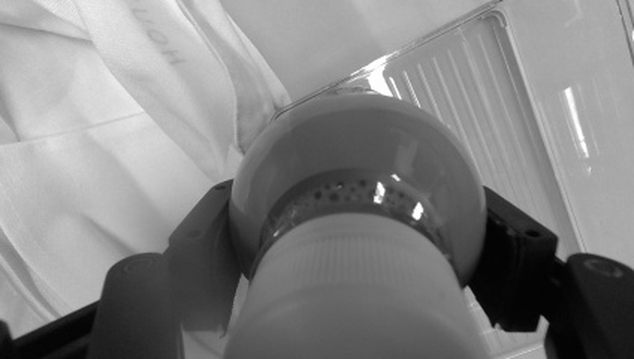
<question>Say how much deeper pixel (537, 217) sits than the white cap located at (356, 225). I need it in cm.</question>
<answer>17.2 cm.</answer>
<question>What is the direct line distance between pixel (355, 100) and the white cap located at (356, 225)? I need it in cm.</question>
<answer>3.4 cm.</answer>
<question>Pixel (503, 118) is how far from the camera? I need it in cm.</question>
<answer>21.9 cm.</answer>
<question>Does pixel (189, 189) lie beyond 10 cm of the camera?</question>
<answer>Yes.</answer>
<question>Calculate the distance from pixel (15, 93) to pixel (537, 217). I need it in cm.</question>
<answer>38.1 cm.</answer>
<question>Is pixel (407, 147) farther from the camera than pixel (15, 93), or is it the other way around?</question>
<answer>Pixel (15, 93).</answer>
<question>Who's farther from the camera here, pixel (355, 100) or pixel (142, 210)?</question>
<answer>Pixel (142, 210).</answer>
